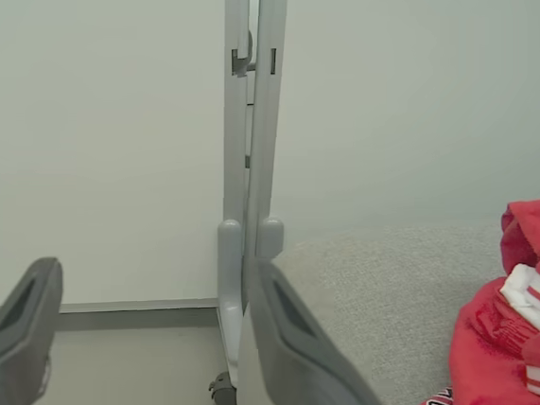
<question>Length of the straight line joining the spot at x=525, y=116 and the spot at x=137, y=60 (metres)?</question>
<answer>0.577 m</answer>
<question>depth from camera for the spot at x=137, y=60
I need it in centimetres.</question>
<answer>64.8 cm</answer>
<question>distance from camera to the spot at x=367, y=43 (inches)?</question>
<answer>28.1 in</answer>
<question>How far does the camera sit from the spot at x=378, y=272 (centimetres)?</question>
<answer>44.8 cm</answer>
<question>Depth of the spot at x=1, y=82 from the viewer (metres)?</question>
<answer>0.612 m</answer>
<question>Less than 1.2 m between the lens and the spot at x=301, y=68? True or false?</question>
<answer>True</answer>
